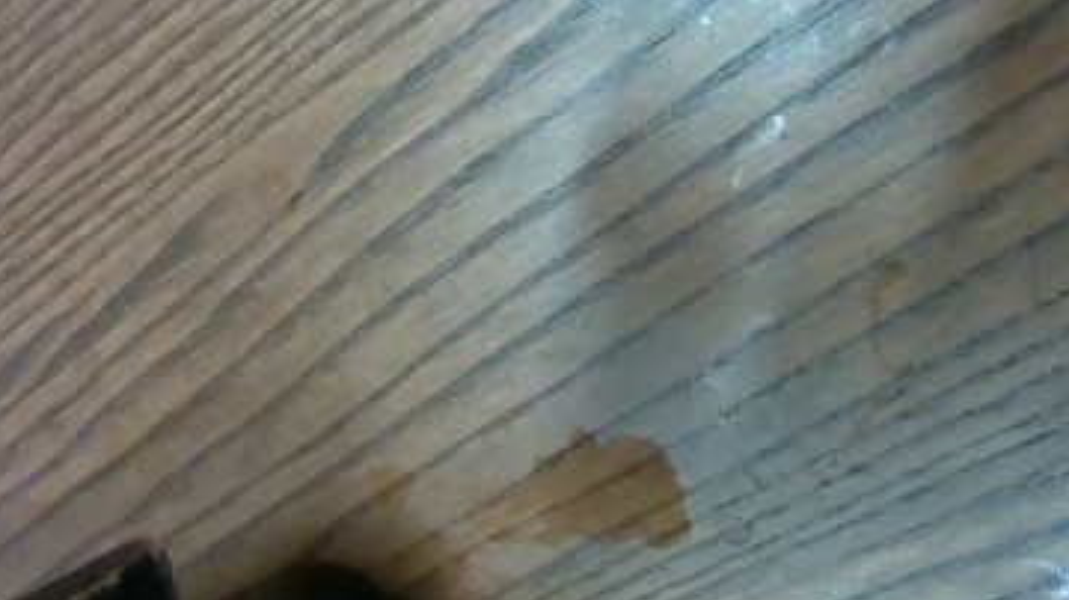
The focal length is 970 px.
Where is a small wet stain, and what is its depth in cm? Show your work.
Pixel: (604, 491)
Opposite edges: (502, 491), (680, 487)
Apparent size = √((680 - 502)² + (491 - 487)²) = 178 px
True size ≈ 3.7 cm
Distance from the camera = focal length · true size / apparent size = 970 · 3.7 / 178 = 20.2 cm
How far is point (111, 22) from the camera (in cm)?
19.0
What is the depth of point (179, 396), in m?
0.208
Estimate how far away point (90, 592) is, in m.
0.081
